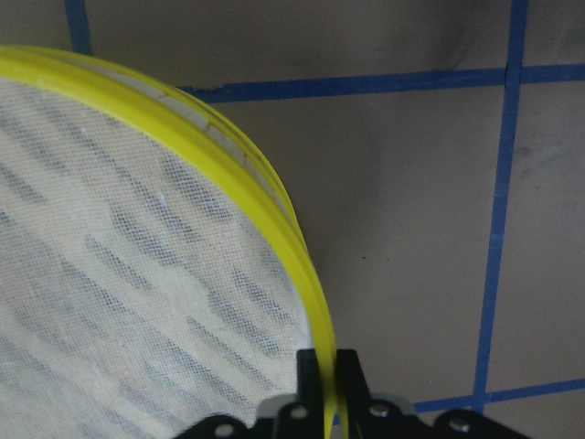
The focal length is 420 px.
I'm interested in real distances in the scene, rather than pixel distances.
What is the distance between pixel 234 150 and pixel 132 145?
47 mm

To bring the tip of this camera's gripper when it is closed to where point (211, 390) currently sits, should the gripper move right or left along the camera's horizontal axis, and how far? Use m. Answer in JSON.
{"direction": "left", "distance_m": 0.049}

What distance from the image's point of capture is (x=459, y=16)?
0.781 feet

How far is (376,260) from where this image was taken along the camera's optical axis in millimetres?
279

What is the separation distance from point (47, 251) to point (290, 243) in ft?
0.331

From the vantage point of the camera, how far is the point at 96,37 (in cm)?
21.8

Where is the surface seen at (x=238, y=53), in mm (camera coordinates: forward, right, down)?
(230, -33, -89)

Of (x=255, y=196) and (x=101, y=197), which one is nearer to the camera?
(x=255, y=196)

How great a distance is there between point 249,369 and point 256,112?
138mm

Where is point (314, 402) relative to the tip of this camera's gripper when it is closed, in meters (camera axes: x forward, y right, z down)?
(-0.040, -0.006, -0.007)

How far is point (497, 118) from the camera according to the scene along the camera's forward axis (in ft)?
0.851

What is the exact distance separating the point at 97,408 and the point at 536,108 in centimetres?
29.0

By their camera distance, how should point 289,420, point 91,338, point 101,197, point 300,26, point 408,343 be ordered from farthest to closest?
1. point 408,343
2. point 300,26
3. point 91,338
4. point 101,197
5. point 289,420

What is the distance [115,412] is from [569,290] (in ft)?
1.001

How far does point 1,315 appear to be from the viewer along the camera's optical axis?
168 millimetres

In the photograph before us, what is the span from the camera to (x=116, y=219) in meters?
0.161

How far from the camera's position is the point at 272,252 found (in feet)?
0.540

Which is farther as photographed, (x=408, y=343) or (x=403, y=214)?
(x=408, y=343)

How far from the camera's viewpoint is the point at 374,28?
23.4 cm

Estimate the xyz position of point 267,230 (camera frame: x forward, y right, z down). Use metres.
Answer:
(0.124, -0.009, 0.004)

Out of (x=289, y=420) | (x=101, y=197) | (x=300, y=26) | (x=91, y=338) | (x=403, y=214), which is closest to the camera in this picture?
(x=289, y=420)

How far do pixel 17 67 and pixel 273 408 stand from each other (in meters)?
0.114

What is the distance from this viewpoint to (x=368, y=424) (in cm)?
10.7

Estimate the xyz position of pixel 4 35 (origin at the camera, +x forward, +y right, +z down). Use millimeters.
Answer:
(213, -149, -92)

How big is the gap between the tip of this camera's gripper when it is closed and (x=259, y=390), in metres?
0.041

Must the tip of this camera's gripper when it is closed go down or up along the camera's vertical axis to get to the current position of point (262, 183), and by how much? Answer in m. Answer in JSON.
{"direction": "up", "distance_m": 0.070}

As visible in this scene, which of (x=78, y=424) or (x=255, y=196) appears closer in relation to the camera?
(x=255, y=196)
